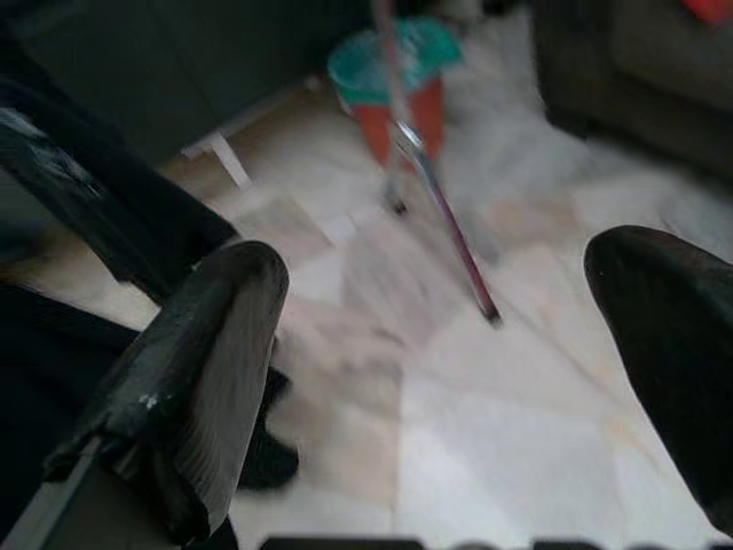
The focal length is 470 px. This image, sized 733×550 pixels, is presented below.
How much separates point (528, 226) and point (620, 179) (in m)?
0.21

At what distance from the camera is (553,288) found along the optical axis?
33.41 inches

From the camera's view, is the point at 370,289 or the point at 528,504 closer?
the point at 528,504

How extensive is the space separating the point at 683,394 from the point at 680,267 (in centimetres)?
2.1

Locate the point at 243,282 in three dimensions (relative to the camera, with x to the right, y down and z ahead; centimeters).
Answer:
(-2.1, 0.2, 7.8)

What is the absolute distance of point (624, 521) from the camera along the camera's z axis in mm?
638

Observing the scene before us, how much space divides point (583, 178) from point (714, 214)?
0.780 ft

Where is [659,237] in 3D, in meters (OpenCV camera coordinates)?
(0.055, -0.006, 0.086)

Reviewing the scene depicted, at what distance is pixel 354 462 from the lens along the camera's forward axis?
0.77m

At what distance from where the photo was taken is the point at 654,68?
82.6 cm

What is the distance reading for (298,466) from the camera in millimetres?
780

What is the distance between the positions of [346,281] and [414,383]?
26.8 centimetres

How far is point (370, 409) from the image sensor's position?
2.671ft

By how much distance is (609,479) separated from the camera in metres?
0.67

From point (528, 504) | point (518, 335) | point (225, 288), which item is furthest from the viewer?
point (518, 335)

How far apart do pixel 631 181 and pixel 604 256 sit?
980 mm

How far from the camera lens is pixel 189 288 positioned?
75 millimetres

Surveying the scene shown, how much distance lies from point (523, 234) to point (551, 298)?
0.499 feet

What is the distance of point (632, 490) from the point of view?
65.6cm

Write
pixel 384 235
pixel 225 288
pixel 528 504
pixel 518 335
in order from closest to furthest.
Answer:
pixel 225 288 < pixel 528 504 < pixel 518 335 < pixel 384 235

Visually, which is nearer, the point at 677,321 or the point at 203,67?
the point at 677,321

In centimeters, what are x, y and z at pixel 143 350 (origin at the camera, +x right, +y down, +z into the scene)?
(-3.1, 1.1, 6.5)
